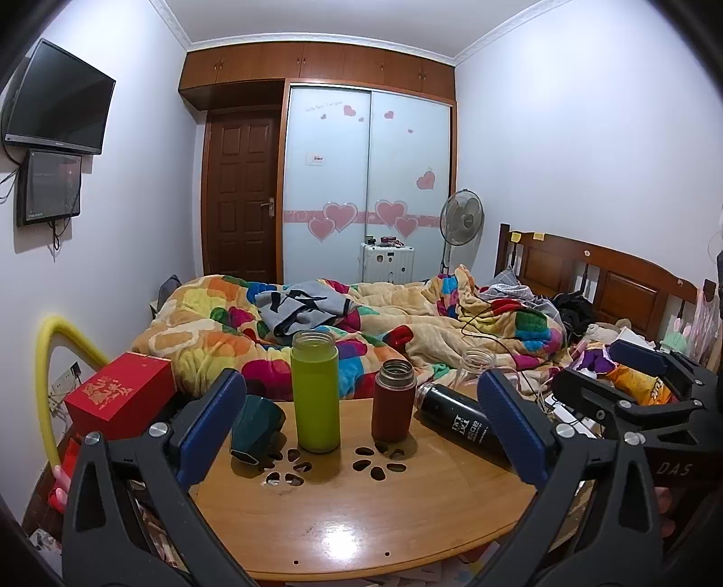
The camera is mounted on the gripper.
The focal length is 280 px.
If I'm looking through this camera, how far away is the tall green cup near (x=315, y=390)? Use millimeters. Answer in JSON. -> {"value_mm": 336}
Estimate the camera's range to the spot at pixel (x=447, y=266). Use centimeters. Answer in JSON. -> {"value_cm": 238.0}
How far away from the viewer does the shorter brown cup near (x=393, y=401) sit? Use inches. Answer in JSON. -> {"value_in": 14.5}
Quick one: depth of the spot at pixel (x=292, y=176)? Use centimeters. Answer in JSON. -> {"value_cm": 213.3}
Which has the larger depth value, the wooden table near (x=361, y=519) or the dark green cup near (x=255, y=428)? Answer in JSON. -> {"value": "dark green cup"}
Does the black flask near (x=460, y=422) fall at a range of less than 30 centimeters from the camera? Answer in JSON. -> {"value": false}
